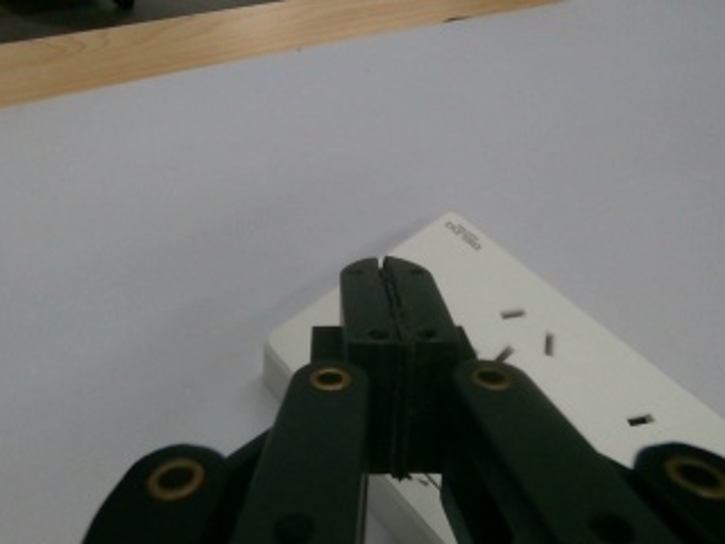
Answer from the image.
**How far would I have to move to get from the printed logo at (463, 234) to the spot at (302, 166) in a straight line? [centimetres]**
Around 8.5 cm, point to point.

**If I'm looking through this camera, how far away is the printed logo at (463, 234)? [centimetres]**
Roughly 17.2 cm.

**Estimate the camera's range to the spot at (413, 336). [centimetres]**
7.9 cm.

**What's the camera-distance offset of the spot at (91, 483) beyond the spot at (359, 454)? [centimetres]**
The spot at (91, 483) is 7.4 cm farther back.

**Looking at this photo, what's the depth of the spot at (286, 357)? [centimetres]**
The depth is 13.6 cm.

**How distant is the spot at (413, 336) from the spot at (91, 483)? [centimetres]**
I get 10.9 cm.

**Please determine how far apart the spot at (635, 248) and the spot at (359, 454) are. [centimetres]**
Just about 20.0 cm.

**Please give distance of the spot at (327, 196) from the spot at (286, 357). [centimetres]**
9.3 cm or so.

